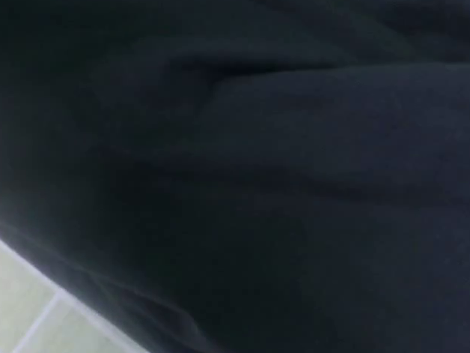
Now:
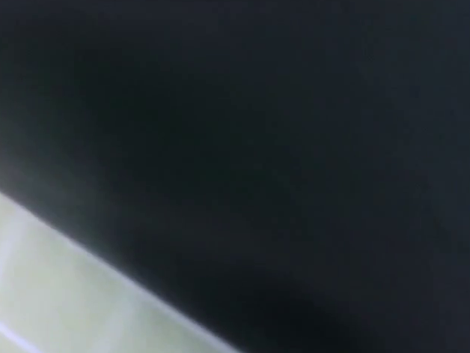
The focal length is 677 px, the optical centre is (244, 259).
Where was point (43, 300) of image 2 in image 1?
out of view
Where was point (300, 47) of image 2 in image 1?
[281, 200]
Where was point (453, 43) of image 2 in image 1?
[391, 213]
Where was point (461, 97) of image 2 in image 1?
[393, 253]
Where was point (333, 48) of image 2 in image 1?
[305, 204]
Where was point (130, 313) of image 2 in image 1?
out of view
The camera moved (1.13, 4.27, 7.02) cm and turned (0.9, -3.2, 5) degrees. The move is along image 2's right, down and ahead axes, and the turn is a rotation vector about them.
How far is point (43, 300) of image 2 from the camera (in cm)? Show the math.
Same point in image 1: out of view, so can't triangulate
Depth ~ 23.3 cm
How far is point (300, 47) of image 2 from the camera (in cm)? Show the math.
Same point in image 1: (281, 200)
Lens distortion: small
Without the rotation = (281, 200) rotated by (-0.9, 3.2, -5) degrees = (314, 206)
Disparity in y = 206 - 47 = 159 px
Pixels from centre = 206 - 259 = -53 px
Depth = (focal length * move down - pixels from centre * move ahead) / disparity = (677 * 4.27 - (-53) * 7.02) / 159 = (2890.79 - (-372.06)) / 159 = 3262.85 / 159 = 20.5 cm
